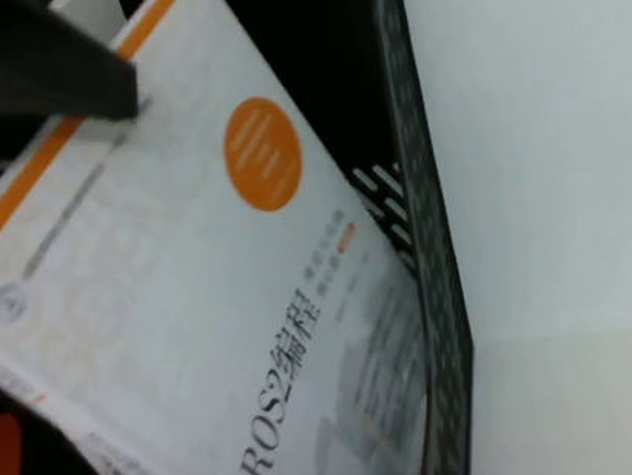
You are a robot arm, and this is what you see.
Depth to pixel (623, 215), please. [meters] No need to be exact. ~0.51 m
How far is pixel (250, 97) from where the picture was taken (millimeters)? ~390 mm
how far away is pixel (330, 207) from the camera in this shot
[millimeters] ~444 mm
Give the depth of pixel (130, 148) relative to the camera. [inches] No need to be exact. ~12 in
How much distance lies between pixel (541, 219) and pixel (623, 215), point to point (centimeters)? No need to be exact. ~4 cm
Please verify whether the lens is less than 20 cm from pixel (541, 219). no
